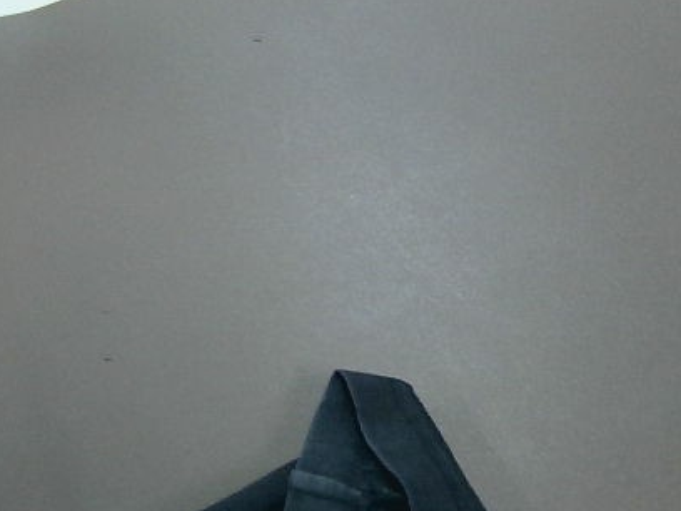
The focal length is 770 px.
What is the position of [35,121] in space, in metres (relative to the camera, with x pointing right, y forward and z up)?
(-0.146, 0.374, 0.064)

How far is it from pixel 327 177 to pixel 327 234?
29mm

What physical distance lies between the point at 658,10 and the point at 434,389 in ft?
0.728

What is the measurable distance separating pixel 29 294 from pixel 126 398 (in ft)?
0.222

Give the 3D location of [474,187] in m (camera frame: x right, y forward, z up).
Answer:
(0.057, 0.332, 0.029)

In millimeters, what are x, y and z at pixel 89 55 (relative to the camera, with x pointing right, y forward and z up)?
(-126, 394, 99)

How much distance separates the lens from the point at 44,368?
30.5 cm

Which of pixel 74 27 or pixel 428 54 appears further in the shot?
pixel 74 27

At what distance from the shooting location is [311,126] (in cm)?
35.8

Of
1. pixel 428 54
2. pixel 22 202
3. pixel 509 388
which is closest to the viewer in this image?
pixel 509 388

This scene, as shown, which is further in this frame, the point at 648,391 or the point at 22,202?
the point at 22,202

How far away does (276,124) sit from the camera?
0.361 meters

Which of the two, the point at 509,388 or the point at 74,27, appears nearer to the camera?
the point at 509,388

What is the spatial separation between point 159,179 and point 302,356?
112mm

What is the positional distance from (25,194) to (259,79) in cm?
12.1

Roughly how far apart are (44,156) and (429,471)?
0.751ft

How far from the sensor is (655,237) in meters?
0.312

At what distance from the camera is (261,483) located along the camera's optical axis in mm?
263

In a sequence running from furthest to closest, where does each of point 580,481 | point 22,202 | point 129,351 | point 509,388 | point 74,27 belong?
1. point 74,27
2. point 22,202
3. point 129,351
4. point 509,388
5. point 580,481

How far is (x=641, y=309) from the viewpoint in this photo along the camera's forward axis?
0.296 m

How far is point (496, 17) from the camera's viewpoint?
1.258 ft

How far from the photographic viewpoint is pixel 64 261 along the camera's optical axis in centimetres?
33.1

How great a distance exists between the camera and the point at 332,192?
338 mm
